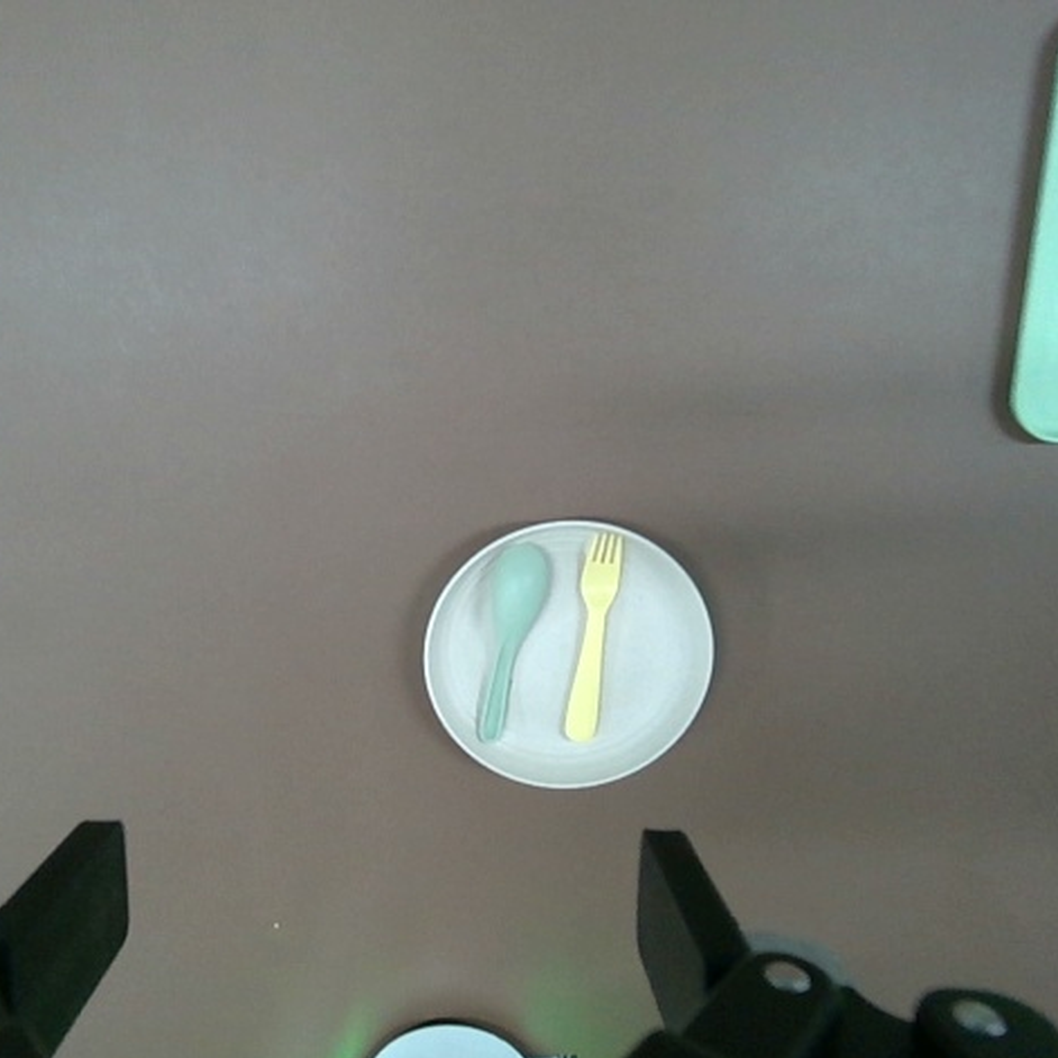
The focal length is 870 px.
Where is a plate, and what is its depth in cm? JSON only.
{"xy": [659, 652], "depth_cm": 62.4}
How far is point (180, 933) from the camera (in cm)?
69.4
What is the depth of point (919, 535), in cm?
60.2
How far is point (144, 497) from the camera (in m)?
0.60
